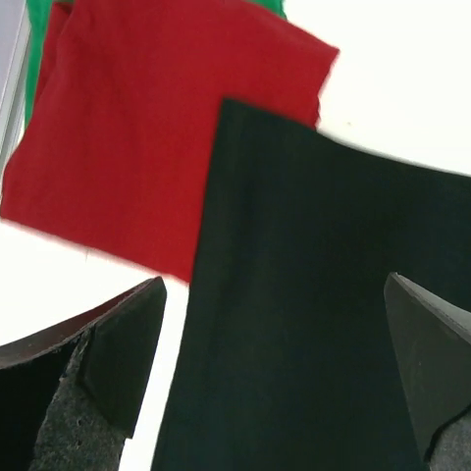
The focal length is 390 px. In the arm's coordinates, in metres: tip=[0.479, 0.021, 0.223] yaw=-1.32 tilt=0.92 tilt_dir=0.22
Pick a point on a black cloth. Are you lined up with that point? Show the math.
Black cloth: pixel (286, 385)
Where the gripper would land if lowered straight down: (266, 265)
Offset right in the image ≈ 0.018 m
Offset up in the image ≈ -0.112 m
Image right, in the arm's axes = (cos(yaw), sin(yaw)) = (cos(-1.32), sin(-1.32)) = (0.248, -0.969)
Image up, in the arm's axes = (-sin(yaw), cos(yaw)) = (0.969, 0.248)
Move = offset right · image right + offset up · image up = 0.018 · (0.248, -0.969) + (-0.112) · (0.969, 0.248) = (-0.104, -0.045) m
New position = tip + move = (0.479, 0.021) + (-0.104, -0.045) = (0.375, -0.024) m
Distance to move = √((-0.104)² + (-0.045)²) = 0.113 m
Lined up (within 0.02 m)? 0.113 ≥ 0.02, so no
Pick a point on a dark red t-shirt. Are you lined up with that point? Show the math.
Dark red t-shirt: pixel (107, 169)
Where the gripper would land if lowered straight down: (266, 265)
Offset right in the image ≈ -0.122 m
Offset up in the image ≈ 0.076 m
Image right, in the arm's axes = (cos(yaw), sin(yaw)) = (cos(-1.32), sin(-1.32)) = (0.248, -0.969)
Image up, in the arm's axes = (-sin(yaw), cos(yaw)) = (0.969, 0.248)
Move = offset right · image right + offset up · image up = -0.122 · (0.248, -0.969) + 0.076 · (0.969, 0.248) = (0.043, 0.137) m
New position = tip + move = (0.479, 0.021) + (0.043, 0.137) = (0.522, 0.158) m
Distance to move = √(0.043² + 0.137²) = 0.144 m
Lined up (within 0.02 m)? 0.144 ≥ 0.02, so no
